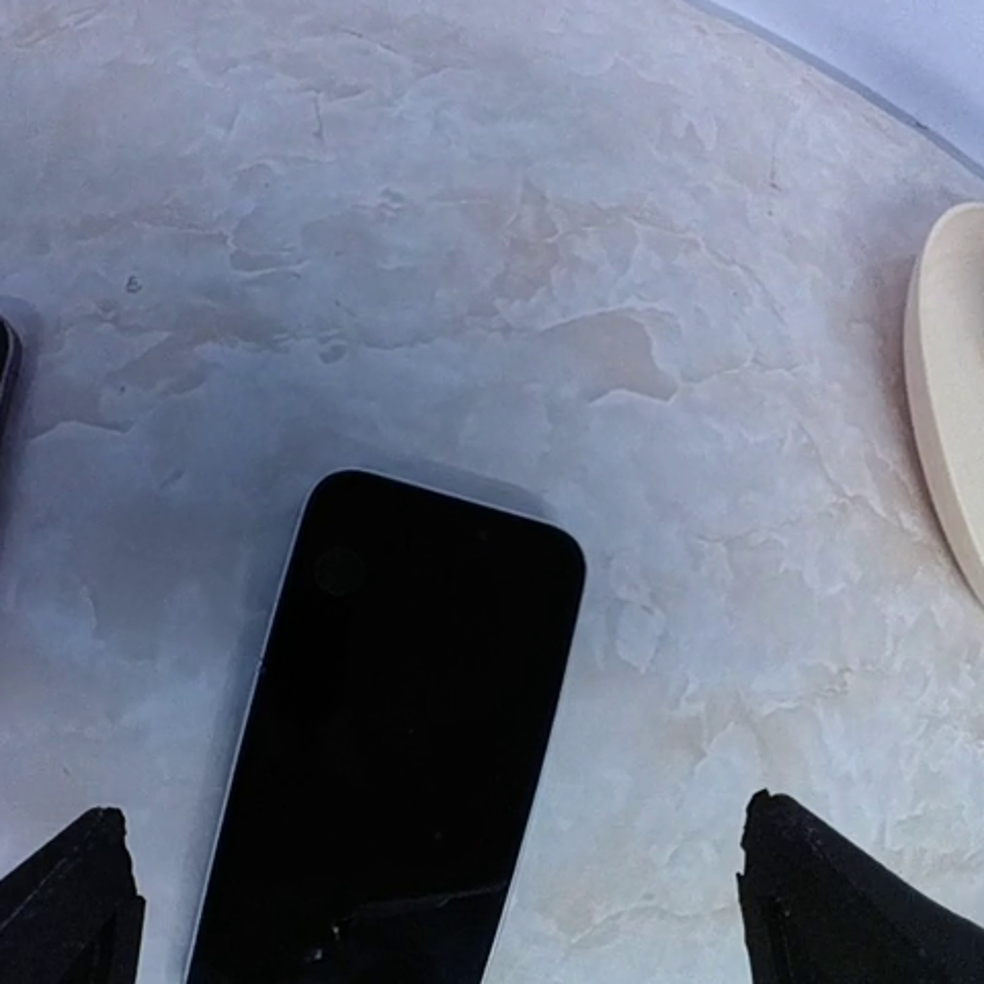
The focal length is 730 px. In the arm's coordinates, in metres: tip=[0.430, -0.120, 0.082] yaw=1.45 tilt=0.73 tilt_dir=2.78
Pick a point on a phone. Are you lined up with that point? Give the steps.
Phone: at (411, 675)
Where the gripper would land, going straight down: (378, 786)
Gap right in the picture ~ 0.007 m
Gap up in the picture ~ 0.025 m
Picture right, in the arm's axes = (cos(yaw), sin(yaw)) = (cos(1.45), sin(1.45)) = (0.121, 0.993)
Picture up, in the arm's axes = (-sin(yaw), cos(yaw)) = (-0.993, 0.121)
Move = gap right * picture right + gap up * picture up = 0.007 * (0.121, 0.993) + 0.025 * (-0.993, 0.121) = (-0.024, 0.010) m
New position = tip + move = (0.430, -0.120) + (-0.024, 0.010) = (0.406, -0.110) m
Distance to move = sqrt((-0.024)**2 + 0.010**2) = 0.026 m
Lined up (within 0.02 m)? 0.026 >= 0.02, so no
